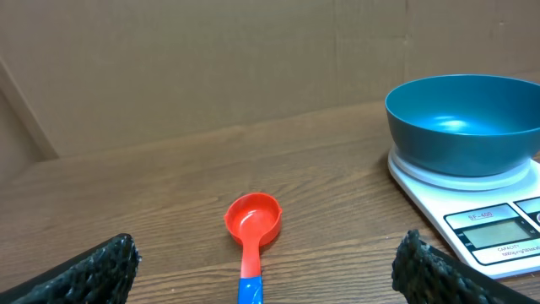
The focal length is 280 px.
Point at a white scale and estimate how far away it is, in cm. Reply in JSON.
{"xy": [481, 210], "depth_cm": 27.0}
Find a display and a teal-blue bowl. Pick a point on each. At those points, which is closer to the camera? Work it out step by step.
Display: pixel (501, 232), depth ≈ 24.9 cm
Teal-blue bowl: pixel (464, 117), depth ≈ 36.6 cm
Depths: 24.9 < 36.6
Closer: display
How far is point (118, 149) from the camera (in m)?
0.604
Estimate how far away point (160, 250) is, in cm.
32.6
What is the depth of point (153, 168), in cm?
50.1
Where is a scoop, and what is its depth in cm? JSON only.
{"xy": [254, 212], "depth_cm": 33.3}
